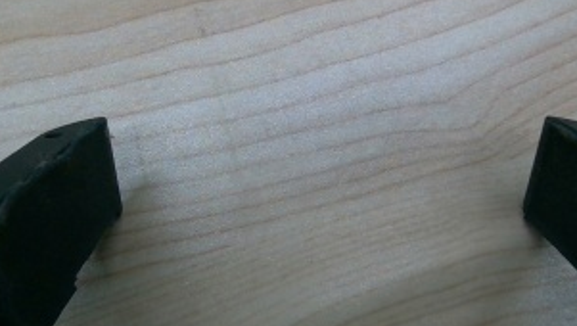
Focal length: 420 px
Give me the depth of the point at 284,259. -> Looks like 9.5 cm.
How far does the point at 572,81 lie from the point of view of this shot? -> Around 10.9 cm.
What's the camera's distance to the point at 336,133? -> Estimated at 10.4 cm.
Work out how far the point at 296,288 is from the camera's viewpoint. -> I'd say 9.3 cm.
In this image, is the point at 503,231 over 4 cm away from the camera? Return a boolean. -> True
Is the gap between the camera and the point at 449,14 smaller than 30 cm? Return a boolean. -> True
